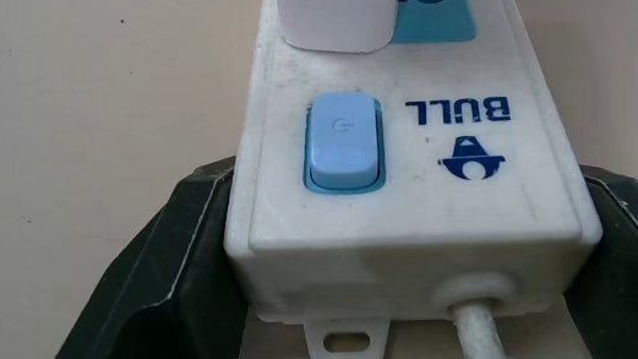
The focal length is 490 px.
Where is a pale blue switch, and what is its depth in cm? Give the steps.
Position in the image: (339, 141)
Edge pixels: (306, 141), (382, 141)
Size in pixels = 382 − 306 = 76 px
Actual size ≈ 1.2 cm
Depth = focal length × actual size ÷ size in pixels = 490 × 1.2 ÷ 76 = 7.7 cm
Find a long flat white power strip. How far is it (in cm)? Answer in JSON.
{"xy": [463, 151], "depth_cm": 7.8}
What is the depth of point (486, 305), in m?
0.079
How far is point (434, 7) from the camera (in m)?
0.101
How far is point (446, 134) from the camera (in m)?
0.080
